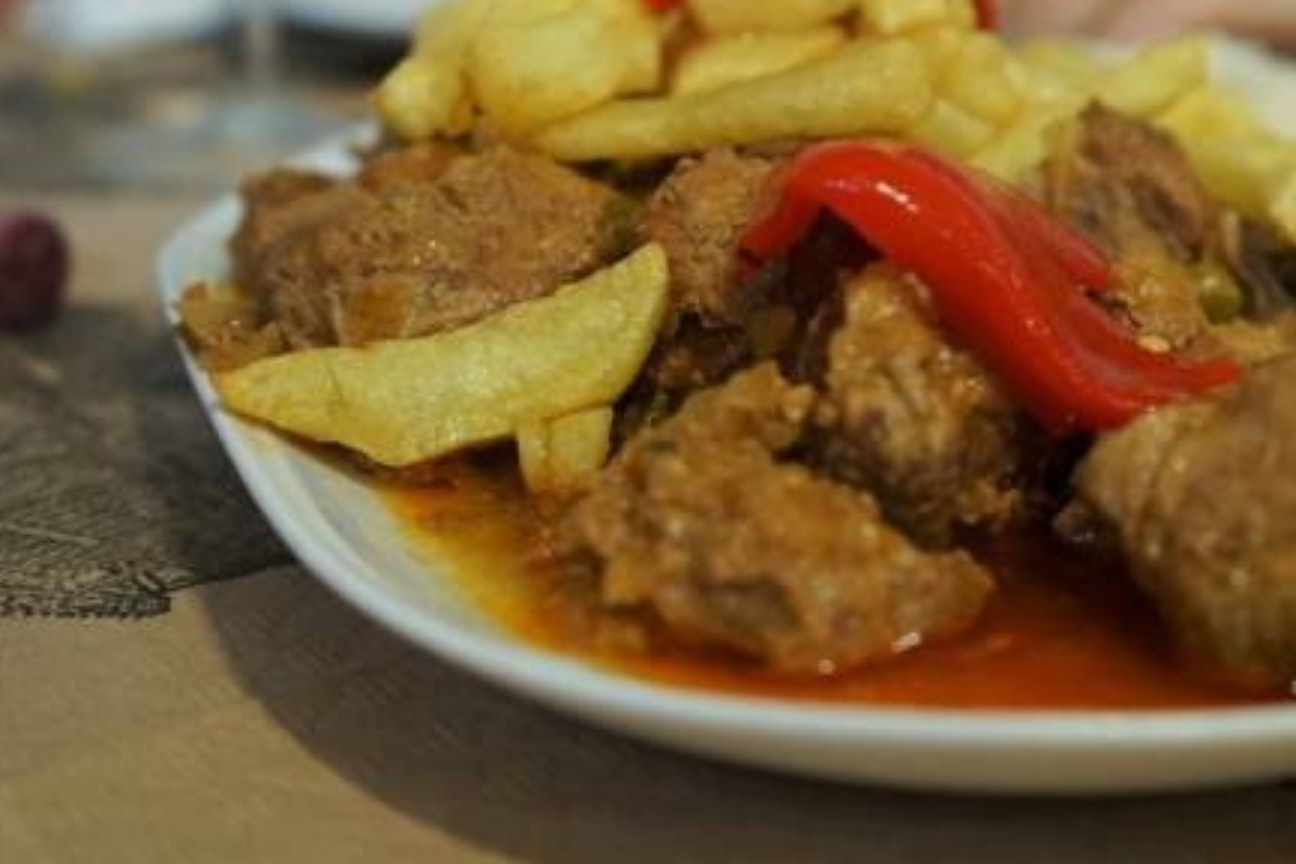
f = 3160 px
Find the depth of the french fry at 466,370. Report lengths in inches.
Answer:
20.8 in
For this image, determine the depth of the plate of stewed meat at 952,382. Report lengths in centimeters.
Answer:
49.7 cm
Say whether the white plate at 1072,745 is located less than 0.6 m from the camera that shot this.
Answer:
yep
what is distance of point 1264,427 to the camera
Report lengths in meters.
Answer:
0.471 m
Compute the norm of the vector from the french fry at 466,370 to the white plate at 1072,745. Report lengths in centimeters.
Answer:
15.0 cm
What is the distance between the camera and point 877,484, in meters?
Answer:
0.493 m
